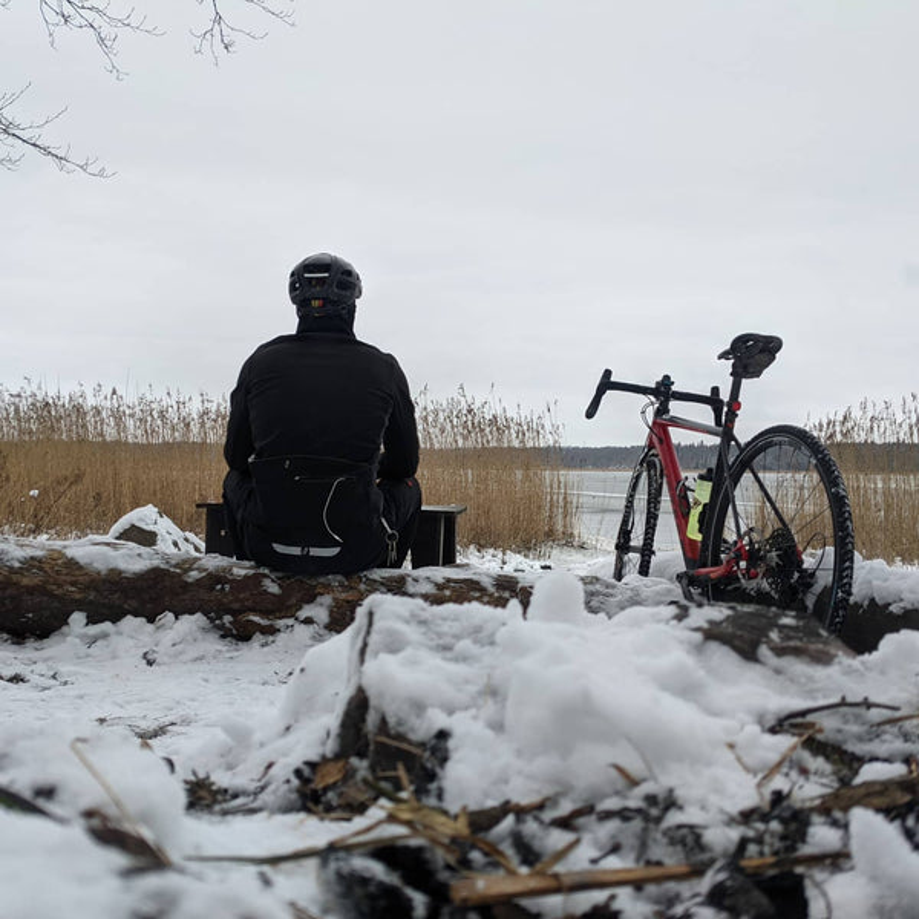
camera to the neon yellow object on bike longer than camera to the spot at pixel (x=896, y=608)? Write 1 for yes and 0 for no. 1
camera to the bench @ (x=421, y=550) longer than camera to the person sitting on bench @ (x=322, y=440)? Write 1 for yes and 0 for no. 1
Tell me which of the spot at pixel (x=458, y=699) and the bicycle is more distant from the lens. The bicycle.
